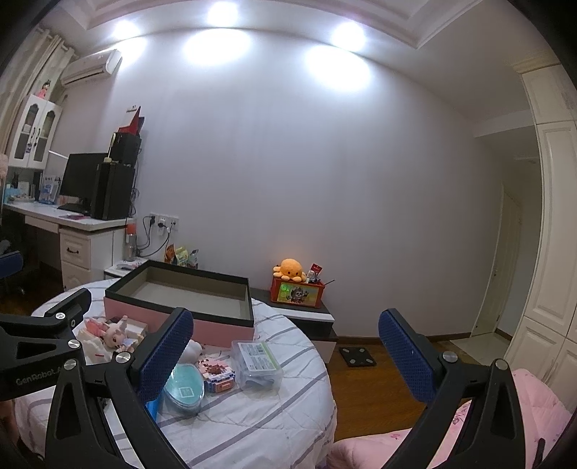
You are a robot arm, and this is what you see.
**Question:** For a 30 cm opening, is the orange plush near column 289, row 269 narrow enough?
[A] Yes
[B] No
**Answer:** [A] Yes

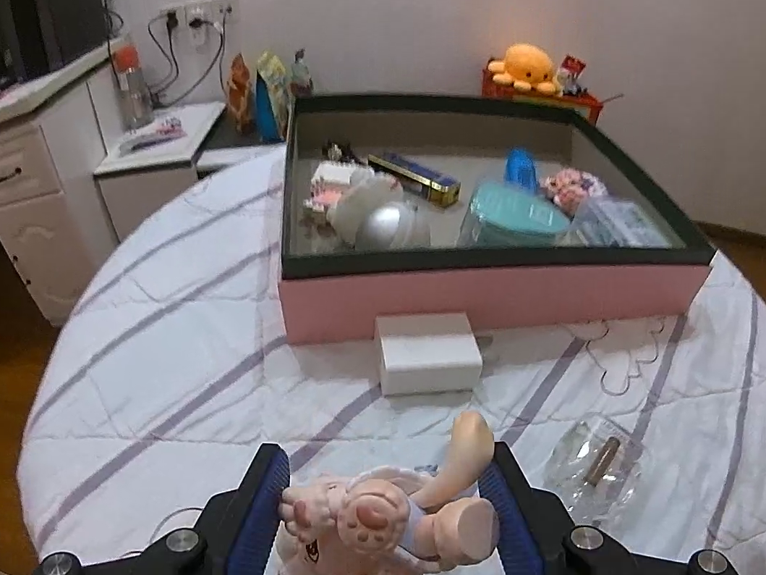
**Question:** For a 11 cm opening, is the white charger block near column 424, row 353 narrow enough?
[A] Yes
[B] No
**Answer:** [A] Yes

